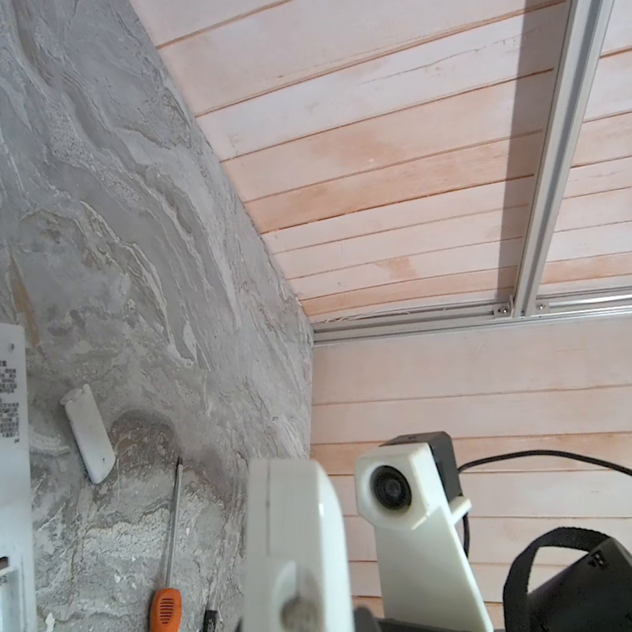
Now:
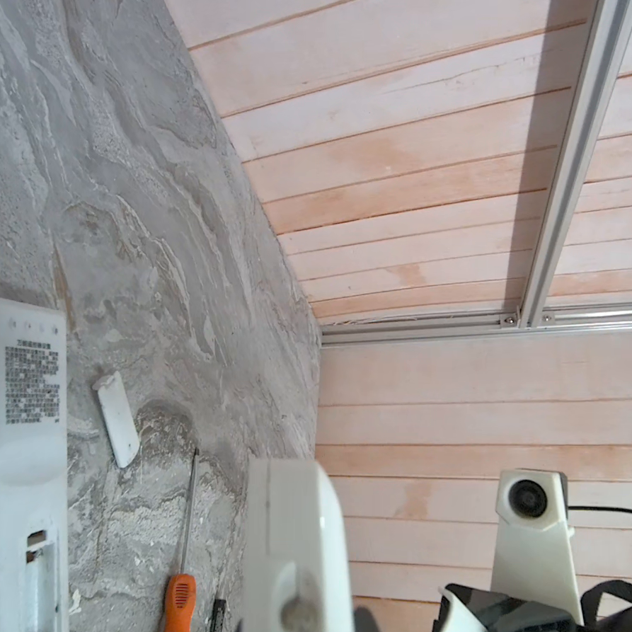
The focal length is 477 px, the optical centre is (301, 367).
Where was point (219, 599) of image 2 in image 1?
[210, 610]
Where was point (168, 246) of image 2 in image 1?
[141, 251]
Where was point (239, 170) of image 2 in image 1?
[217, 169]
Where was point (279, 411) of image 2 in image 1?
[270, 413]
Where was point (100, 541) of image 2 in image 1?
[74, 561]
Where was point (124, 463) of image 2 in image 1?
[98, 478]
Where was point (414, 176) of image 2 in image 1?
[398, 168]
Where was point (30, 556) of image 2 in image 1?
out of view
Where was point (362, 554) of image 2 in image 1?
[361, 553]
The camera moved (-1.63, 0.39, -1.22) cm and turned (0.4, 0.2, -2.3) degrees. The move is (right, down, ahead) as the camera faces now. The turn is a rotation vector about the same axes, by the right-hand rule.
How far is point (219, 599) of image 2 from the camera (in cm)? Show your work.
Match in image 1: (210, 610)
Lens distortion: small, but non-square pixels can throw off triangulation
Depth ≈ 46.2 cm
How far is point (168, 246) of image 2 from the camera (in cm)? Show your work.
Match in image 1: (141, 251)
Lens distortion: small, but non-square pixels can throw off triangulation
Depth ≈ 39.8 cm
